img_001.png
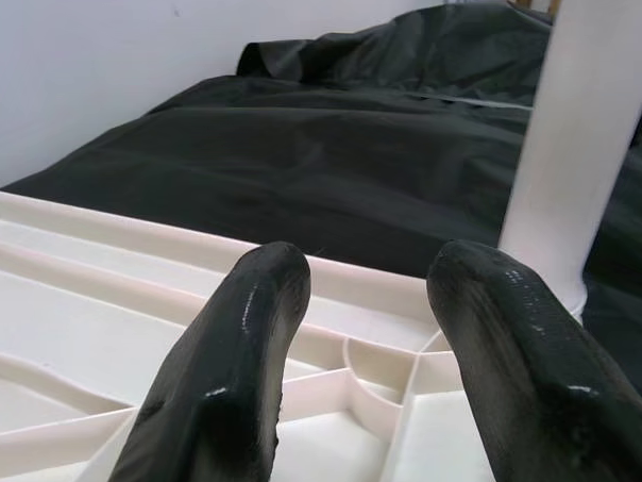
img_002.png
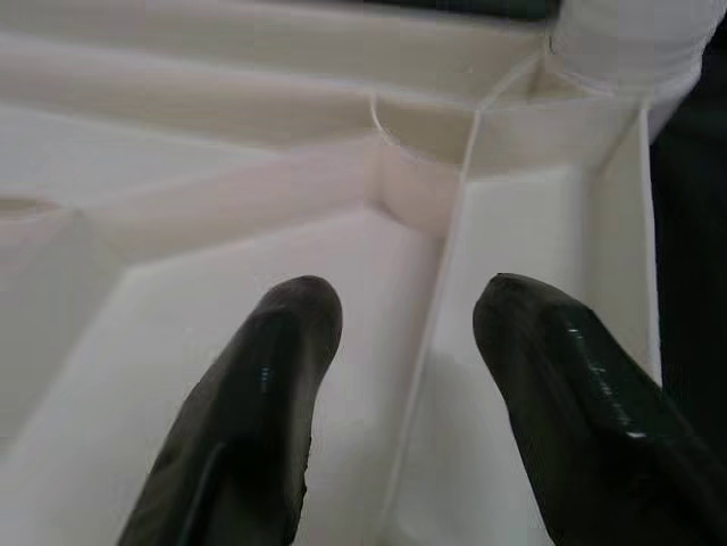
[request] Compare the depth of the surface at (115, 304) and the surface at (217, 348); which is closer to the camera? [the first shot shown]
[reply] the surface at (217, 348)
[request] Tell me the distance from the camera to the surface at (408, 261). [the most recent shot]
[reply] 17.4cm
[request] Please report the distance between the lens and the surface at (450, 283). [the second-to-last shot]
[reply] 8.6cm
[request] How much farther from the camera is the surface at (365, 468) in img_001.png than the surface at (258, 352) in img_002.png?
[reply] 11.3cm
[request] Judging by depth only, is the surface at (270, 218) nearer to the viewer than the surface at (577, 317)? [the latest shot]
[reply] no
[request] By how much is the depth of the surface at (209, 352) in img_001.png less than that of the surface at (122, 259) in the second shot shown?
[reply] 12.4cm
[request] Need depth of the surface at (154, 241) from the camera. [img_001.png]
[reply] 32.0cm
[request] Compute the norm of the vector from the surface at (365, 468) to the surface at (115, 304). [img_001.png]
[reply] 20.3cm
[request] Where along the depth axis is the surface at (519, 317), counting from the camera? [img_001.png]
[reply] 6.4cm
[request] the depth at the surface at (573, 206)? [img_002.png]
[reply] 17.7cm
